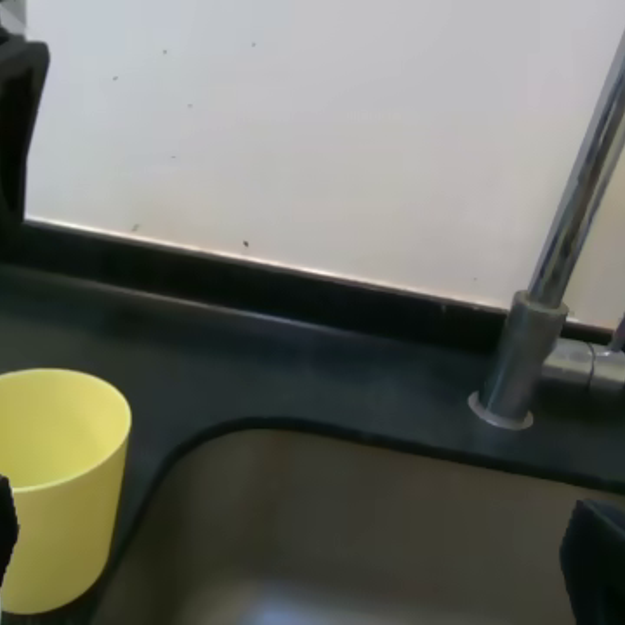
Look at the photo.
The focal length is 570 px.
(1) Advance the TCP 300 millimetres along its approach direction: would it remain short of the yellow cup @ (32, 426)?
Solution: No
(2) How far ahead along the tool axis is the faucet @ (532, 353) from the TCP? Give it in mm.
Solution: Approx. 267 millimetres
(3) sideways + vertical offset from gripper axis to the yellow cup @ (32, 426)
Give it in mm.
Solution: Left by 122 millimetres and down by 92 millimetres
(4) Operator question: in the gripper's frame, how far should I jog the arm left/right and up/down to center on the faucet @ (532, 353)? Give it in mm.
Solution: Right by 163 millimetres and down by 131 millimetres
